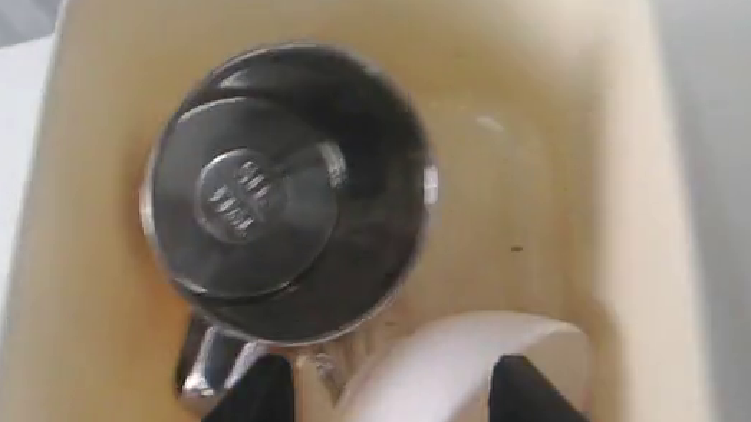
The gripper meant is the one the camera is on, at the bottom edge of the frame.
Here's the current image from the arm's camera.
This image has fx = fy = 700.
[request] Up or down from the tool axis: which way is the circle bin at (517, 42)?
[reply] Up.
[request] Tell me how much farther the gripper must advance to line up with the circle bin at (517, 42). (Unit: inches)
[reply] 8 inches.
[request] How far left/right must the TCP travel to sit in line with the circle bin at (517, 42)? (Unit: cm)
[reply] 6 centimetres right.
